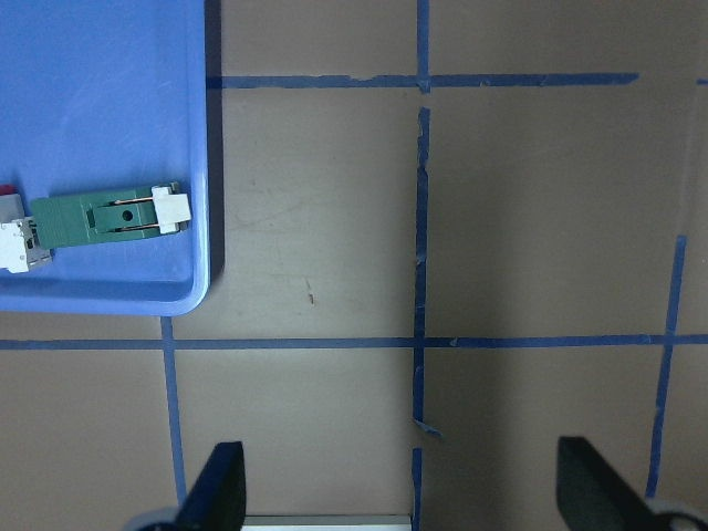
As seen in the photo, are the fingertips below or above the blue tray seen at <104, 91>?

below

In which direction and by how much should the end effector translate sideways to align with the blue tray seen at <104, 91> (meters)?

left by 0.232 m

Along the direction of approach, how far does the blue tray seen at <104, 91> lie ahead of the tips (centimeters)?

30.1 cm

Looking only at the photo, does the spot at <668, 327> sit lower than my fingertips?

no

